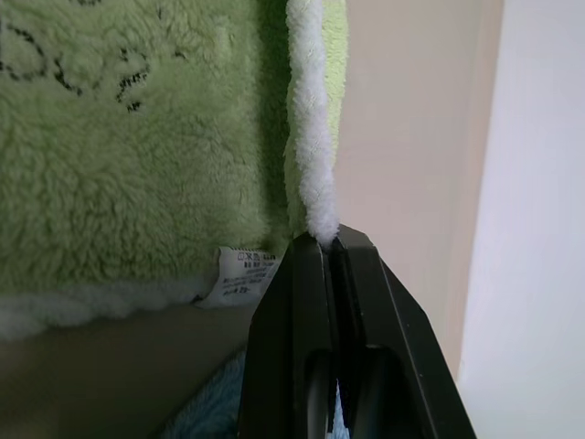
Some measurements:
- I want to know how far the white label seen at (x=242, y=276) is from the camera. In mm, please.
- Somewhere near 93 mm.
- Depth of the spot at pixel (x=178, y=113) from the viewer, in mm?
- Roughly 79 mm from the viewpoint.
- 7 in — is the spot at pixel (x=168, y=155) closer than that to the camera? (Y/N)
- Y
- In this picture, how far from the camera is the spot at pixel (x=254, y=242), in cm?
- About 9.7 cm.
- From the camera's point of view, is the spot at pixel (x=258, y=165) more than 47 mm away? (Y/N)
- Y
